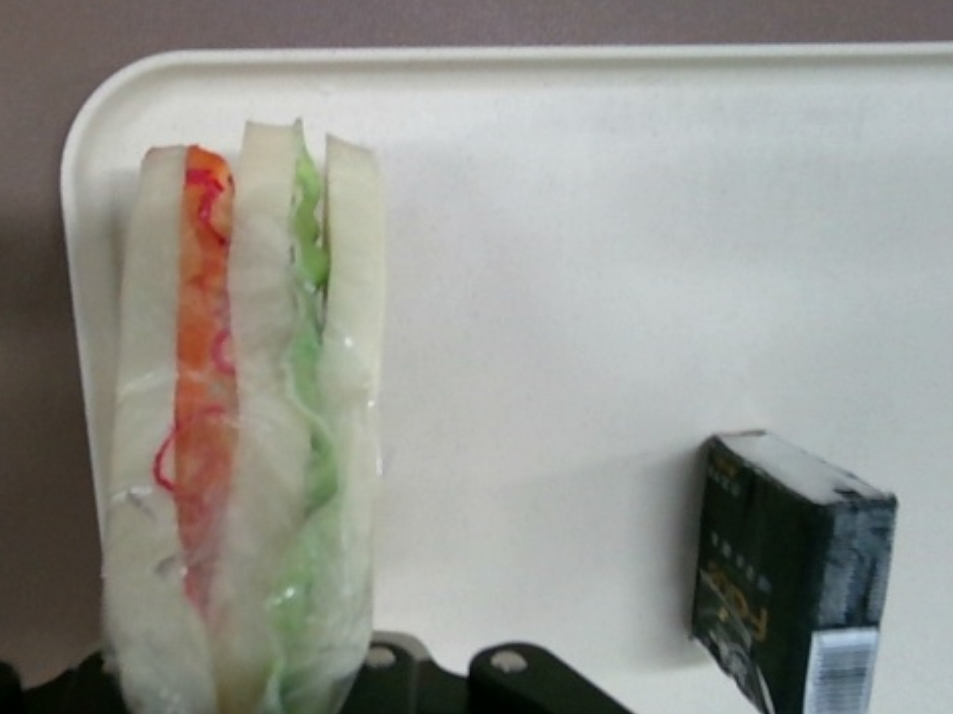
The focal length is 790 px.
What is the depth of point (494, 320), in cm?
23.1
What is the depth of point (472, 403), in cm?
23.6
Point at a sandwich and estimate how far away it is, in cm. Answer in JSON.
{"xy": [243, 452], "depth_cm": 10.7}
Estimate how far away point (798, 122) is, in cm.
23.1
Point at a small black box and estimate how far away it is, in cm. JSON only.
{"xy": [788, 587], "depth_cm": 20.5}
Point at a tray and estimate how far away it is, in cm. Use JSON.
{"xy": [565, 292], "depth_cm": 23.2}
